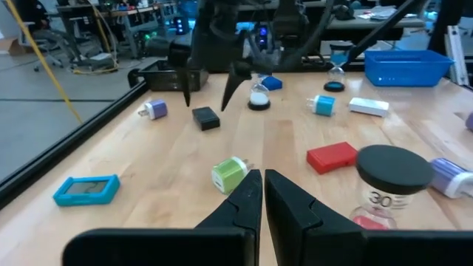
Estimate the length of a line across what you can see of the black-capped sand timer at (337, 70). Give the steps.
Physical span ≈ 10.1 cm
Edge pixels: (334, 91), (342, 42)
Span in the image = √((342 − 334)² + (91 − 42)²) = 50 px
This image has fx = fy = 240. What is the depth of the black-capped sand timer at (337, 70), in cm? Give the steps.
Depth = focal length × physical span ÷ span in the image = 240 × 10.1 ÷ 50 = 48.5 cm
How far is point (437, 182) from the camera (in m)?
0.26
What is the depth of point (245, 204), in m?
0.07
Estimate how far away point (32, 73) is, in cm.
371.2
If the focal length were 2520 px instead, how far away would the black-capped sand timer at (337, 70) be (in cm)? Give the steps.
Depth = focal length × physical span ÷ span in the image = 2520 × 10.1 ÷ 50 = 509.0 cm
